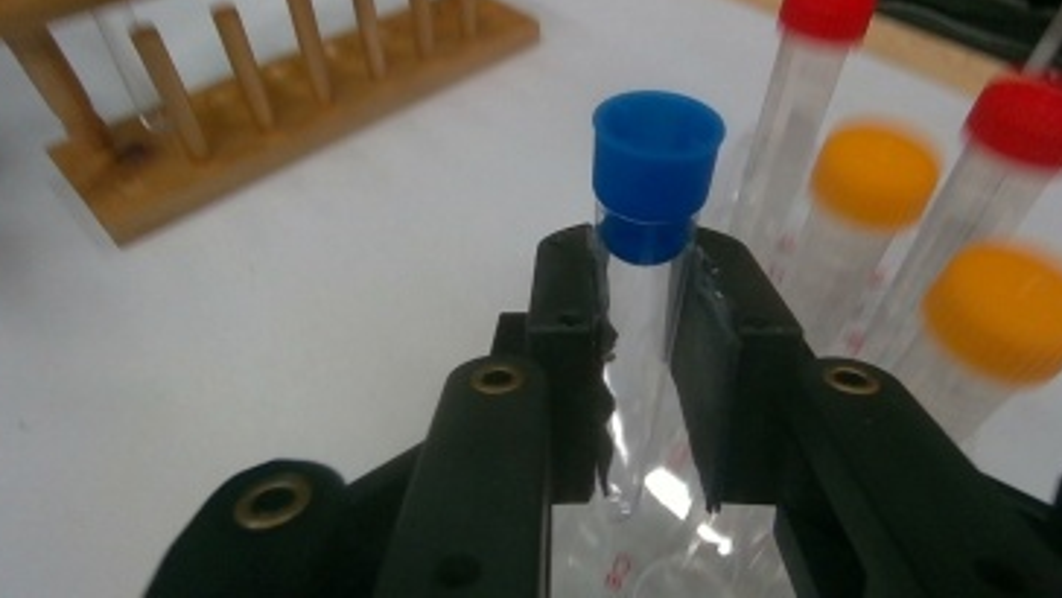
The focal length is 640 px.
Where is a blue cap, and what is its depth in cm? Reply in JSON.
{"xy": [657, 126], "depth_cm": 6.7}
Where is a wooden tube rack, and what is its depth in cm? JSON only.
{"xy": [290, 103], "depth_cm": 30.2}
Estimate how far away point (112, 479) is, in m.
0.191
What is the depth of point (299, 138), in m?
0.290
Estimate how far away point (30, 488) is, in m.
0.188
